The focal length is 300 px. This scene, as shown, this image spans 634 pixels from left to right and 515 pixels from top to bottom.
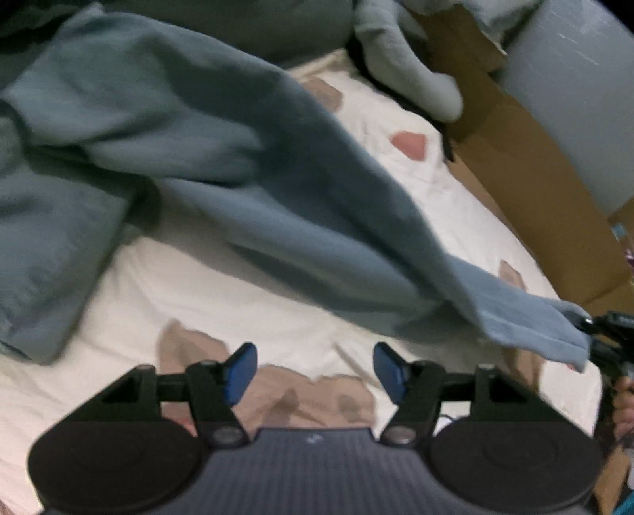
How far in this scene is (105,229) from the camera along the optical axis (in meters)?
0.20

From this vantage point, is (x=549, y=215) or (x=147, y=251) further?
(x=549, y=215)

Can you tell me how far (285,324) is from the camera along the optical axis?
27.9cm

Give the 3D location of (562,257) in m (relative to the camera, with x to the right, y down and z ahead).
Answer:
(0.589, -0.070, 0.520)

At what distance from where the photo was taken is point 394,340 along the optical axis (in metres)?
0.31

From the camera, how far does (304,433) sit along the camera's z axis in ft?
0.20

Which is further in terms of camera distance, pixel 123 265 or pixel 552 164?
pixel 552 164

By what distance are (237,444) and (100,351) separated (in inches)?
8.75

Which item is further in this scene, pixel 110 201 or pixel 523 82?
pixel 523 82

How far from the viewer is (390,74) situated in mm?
402

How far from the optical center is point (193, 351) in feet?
0.77

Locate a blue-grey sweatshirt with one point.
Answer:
(222, 166)

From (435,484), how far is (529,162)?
71.4 centimetres

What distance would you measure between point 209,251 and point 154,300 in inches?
2.79

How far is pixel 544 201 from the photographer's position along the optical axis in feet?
1.66

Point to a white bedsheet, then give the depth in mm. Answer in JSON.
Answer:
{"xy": [222, 301], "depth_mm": 262}

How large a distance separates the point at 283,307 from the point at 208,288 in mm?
74

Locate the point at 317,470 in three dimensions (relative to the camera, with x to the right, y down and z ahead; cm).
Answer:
(0.0, 3.5, 4.9)

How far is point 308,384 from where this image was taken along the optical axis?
0.26 m
